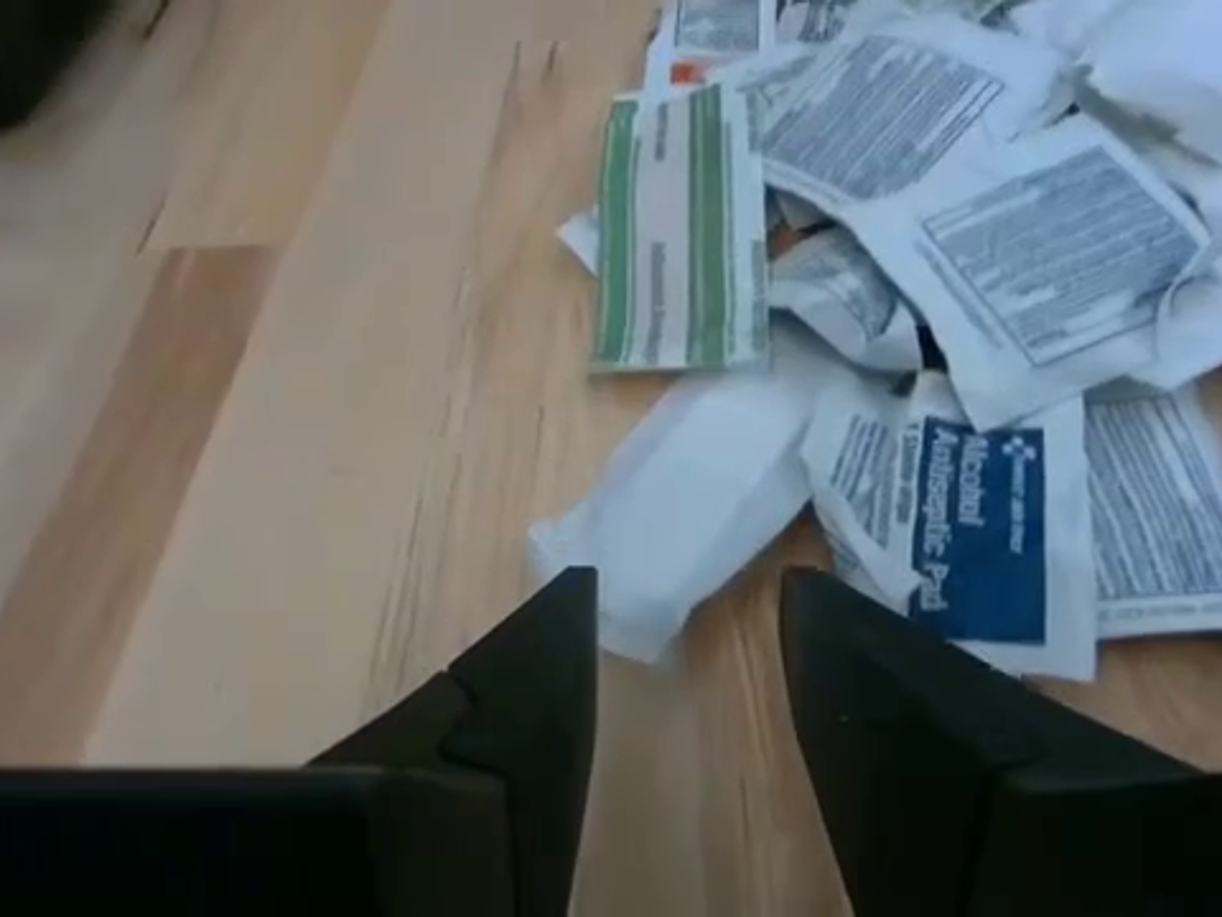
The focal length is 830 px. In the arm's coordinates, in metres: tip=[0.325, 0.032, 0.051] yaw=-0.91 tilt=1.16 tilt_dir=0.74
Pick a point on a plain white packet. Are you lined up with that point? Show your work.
Plain white packet: pixel (675, 497)
Going straight down, the gripper lands at: (708, 674)
Error right in the picture: about -0.002 m
Error up in the picture: about 0.025 m
Picture right, in the arm's axes = (cos(yaw), sin(yaw)) = (cos(-0.91), sin(-0.91)) = (0.614, -0.790)
Picture up, in the arm's axes = (-sin(yaw), cos(yaw)) = (0.790, 0.614)
Move = error right * picture right + error up * picture up = -0.002 * (0.614, -0.790) + 0.025 * (0.790, 0.614) = (0.019, 0.017) m
Goal = tip + move = (0.325, 0.032) + (0.019, 0.017) = (0.344, 0.049) m
Length of the move = sqrt(0.019^2 + 0.017^2) = 0.025 m
Lined up (within 0.02 m)? 0.025 >= 0.02, so no
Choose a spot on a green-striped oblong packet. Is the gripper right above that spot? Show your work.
Green-striped oblong packet: pixel (681, 227)
Going straight down, the gripper lands at: (708, 674)
Error right in the picture: about 0.004 m
Error up in the picture: about 0.085 m
Picture right, in the arm's axes = (cos(yaw), sin(yaw)) = (cos(-0.91), sin(-0.91)) = (0.614, -0.790)
Picture up, in the arm's axes = (-sin(yaw), cos(yaw)) = (0.790, 0.614)
Move = error right * picture right + error up * picture up = 0.004 * (0.614, -0.790) + 0.085 * (0.790, 0.614) = (0.070, 0.049) m
Goal = tip + move = (0.325, 0.032) + (0.070, 0.049) = (0.395, 0.081) m
Length of the move = sqrt(0.070^2 + 0.049^2) = 0.085 m
Lined up (within 0.02 m)? 0.085 >= 0.02, so no
